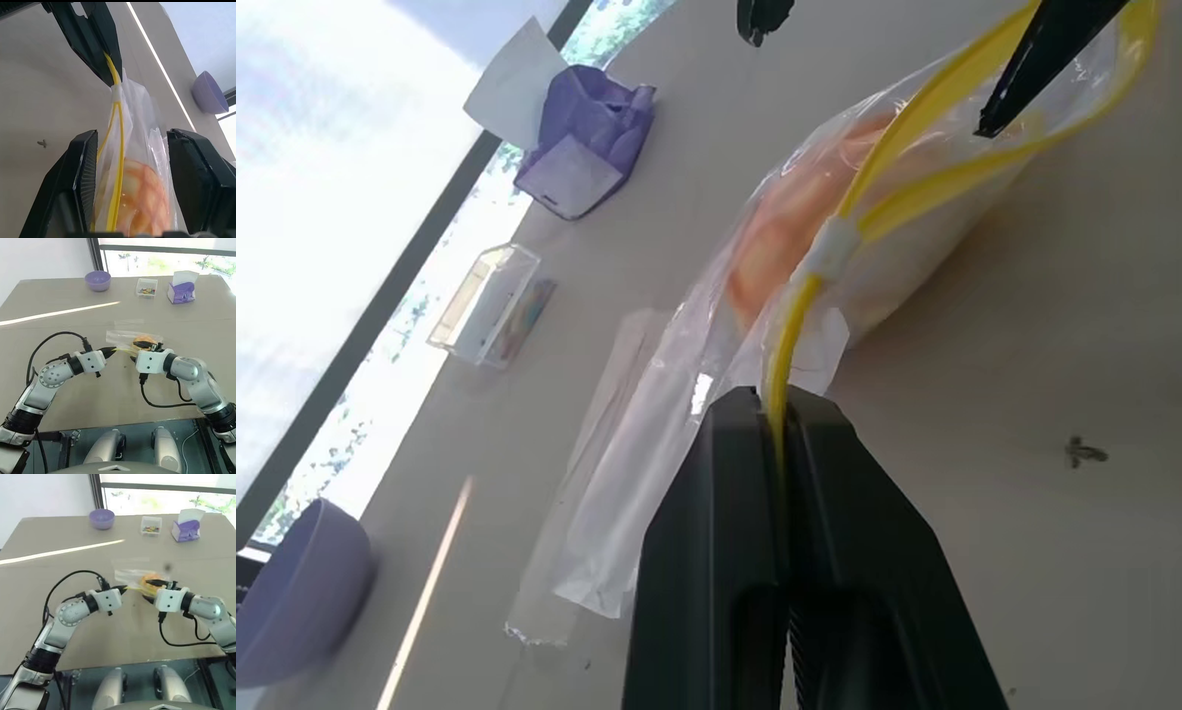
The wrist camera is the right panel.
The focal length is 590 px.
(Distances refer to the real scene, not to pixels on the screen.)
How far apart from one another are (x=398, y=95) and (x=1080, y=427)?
91.1cm

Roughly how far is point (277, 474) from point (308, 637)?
16.36 inches

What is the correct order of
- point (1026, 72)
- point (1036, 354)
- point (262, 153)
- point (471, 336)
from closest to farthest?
point (1026, 72), point (1036, 354), point (471, 336), point (262, 153)

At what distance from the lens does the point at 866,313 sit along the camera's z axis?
171 mm

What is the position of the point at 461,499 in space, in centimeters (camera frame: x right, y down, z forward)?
(-17.0, 9.4, 40.0)

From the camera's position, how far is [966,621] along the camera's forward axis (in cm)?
5.8

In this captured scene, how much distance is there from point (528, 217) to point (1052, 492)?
67.1cm

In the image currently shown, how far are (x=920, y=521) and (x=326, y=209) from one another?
0.882 meters

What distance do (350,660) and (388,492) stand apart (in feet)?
0.558

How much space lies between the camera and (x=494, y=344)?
0.463 metres

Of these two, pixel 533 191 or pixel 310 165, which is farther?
pixel 310 165

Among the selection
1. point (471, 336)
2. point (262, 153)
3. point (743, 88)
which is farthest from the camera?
point (262, 153)

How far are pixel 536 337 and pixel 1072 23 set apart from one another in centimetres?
40.7

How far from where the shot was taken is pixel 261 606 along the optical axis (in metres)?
0.448

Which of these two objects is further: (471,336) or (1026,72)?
(471,336)

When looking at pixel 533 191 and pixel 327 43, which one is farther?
pixel 327 43

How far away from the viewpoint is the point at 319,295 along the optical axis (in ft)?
2.451

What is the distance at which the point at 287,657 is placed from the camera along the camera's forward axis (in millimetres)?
389

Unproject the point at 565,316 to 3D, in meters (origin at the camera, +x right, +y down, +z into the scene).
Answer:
(-0.104, -0.033, 0.428)

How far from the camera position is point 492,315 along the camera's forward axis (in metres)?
0.483

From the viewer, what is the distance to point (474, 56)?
84.1cm

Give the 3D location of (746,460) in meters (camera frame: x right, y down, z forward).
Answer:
(0.005, 0.012, 0.071)

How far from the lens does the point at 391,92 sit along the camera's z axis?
0.782 meters
